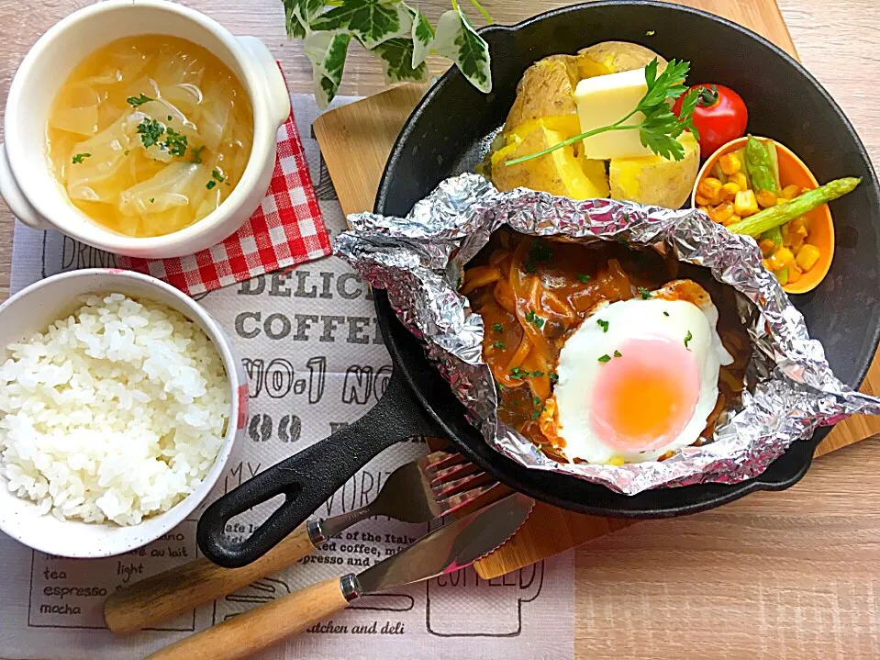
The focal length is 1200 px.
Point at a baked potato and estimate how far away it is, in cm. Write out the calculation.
Pixel: (562, 122)
Endpoints: (512, 106), (692, 184)
Span in the image = √((692 − 512)² + (184 − 106)²) = 196 px
Actual span ≈ 8.8 cm
Distance from the camera = focal length × actual span ÷ span in the image = 1200 × 8.8 ÷ 196 = 53.9 cm
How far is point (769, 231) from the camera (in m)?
0.555
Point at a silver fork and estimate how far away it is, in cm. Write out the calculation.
Pixel: (214, 581)
Endpoints: (106, 620), (478, 468)
Span in the image = √((478 − 106)² + (620 − 468)²) = 402 px
Actual span ≈ 18.4 cm
Distance from the camera = focal length × actual span ÷ span in the image = 1200 × 18.4 ÷ 402 = 54.9 cm
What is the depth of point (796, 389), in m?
0.508
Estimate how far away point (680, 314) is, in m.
0.524
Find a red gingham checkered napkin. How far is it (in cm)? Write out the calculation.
Pixel: (260, 234)
Endpoints: (177, 287), (313, 188)
Span in the image = √((313 − 177)² + (287 − 188)²) = 168 px
Actual span ≈ 8.1 cm
Distance from the camera = focal length × actual span ÷ span in the image = 1200 × 8.1 ÷ 168 = 57.9 cm
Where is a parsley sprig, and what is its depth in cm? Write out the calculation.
Pixel: (653, 114)
Endpoints: (506, 165), (697, 94)
Span in the image = √((697 − 506)² + (165 − 94)²) = 204 px
Actual span ≈ 8.7 cm
Distance from the camera = focal length × actual span ÷ span in the image = 1200 × 8.7 ÷ 204 = 51.2 cm
